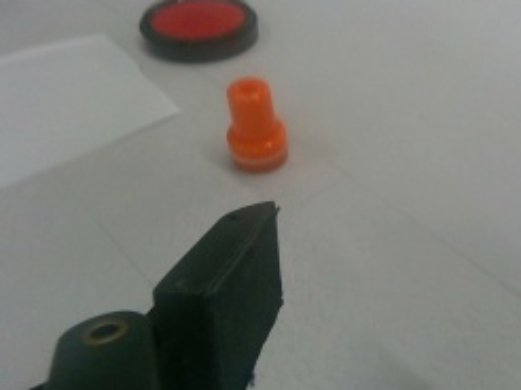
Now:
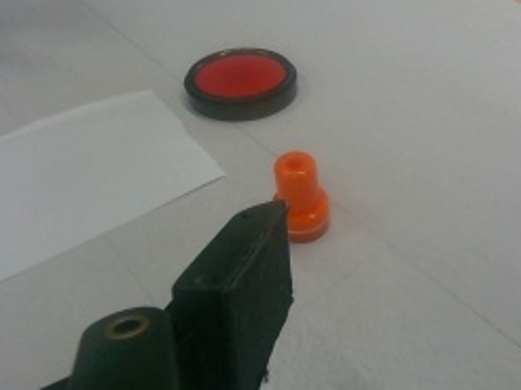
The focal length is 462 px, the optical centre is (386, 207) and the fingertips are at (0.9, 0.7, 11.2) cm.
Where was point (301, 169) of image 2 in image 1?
[254, 93]
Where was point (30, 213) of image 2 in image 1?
out of view
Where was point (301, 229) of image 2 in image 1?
[258, 158]
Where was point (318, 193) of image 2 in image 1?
[274, 123]
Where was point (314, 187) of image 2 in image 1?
[269, 114]
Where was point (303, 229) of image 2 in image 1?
[260, 158]
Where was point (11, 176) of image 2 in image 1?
out of view
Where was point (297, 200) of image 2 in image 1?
[251, 126]
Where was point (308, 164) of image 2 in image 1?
[261, 89]
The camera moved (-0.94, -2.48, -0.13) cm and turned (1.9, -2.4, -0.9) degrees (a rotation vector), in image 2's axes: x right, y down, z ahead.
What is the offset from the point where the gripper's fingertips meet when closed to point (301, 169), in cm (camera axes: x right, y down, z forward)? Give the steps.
Same point in image 1: (254, 93)
Lens distortion: small
Corrected for the turn = (254, 93) rotated by (-1.9, 2.4, 0.9) degrees = (277, 108)
Parallax in y = 108 - 169 = -61 px
Pixels from centre = 108 - 207 = -99 px
Depth = (focal length * move down - pixels from centre * move ahead) / parallax = (462 * (-2.48) - (-99) * (-0.13)) / (-61) = (-1145.76 - 12.87) / (-61) = -1158.63 / (-61) = 19.0 cm
Right of the camera = (x - centre x) * depth / focal length = (301 - 386) * 19.0 / 462 = -3.5 cm
Down from the camera = (y - centre y) * depth / focal length = (169 - 207) * 19.0 / 462 = -1.6 cm
Offset = (right, down, depth) - fingertips = (-3.5, -1.6, 19.0) - (0.9, 0.7, 11.2) = (-4.4, -2.3, 7.8) cm
Would the fingertips close on that exact spot? no
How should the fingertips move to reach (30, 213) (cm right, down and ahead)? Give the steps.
Same point in image 1: out of view, so can't triangulate
Depth by eye ~ 21.7 cm
Right of the camera ~ -16.9 cm
Down from the camera ~ 0.3 cm
Offset = (right, down, depth) - fingertips = (-16.9, 0.3, 21.7) - (0.9, 0.7, 11.2) = (-17.8, -0.4, 10.5) cm
Would the fingertips close on that exact spot? no
